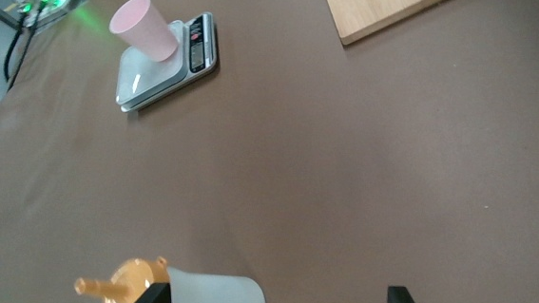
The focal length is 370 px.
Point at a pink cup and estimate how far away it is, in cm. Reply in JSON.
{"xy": [138, 24], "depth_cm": 55.1}
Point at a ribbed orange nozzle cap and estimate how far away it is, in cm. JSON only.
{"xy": [134, 276], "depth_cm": 28.7}
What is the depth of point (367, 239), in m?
0.386
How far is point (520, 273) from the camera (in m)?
0.316
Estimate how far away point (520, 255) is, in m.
0.322
